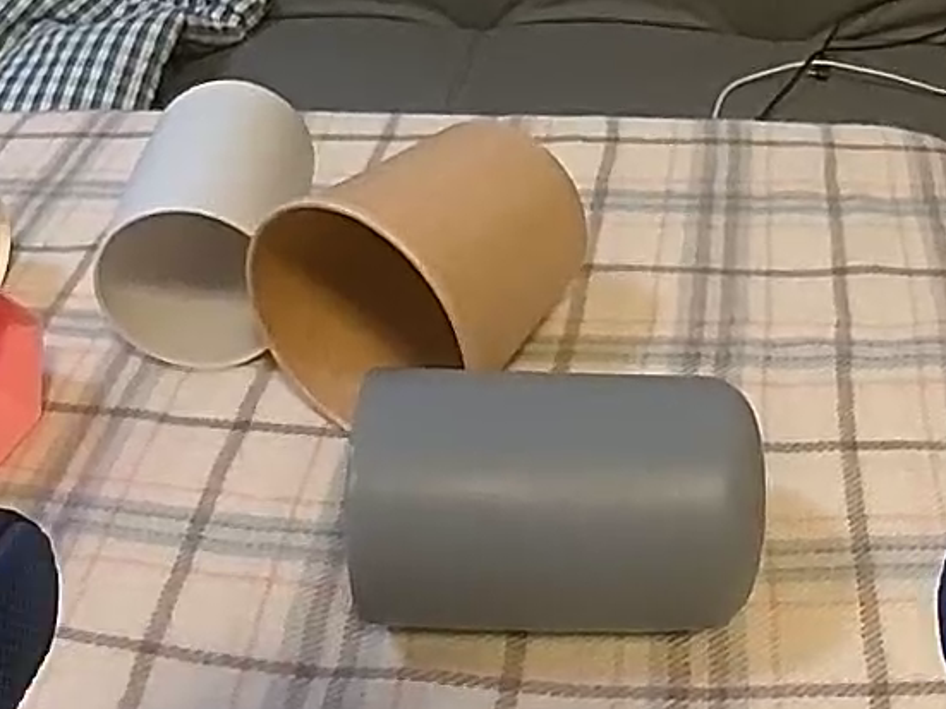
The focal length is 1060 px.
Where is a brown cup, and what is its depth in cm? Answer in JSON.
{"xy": [433, 260], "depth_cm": 29.7}
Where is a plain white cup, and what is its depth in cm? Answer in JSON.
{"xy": [232, 151], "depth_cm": 36.7}
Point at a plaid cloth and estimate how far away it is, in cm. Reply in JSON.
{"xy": [79, 26], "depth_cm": 93.0}
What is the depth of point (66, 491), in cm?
32.3
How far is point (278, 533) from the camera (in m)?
0.311
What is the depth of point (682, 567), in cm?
24.4
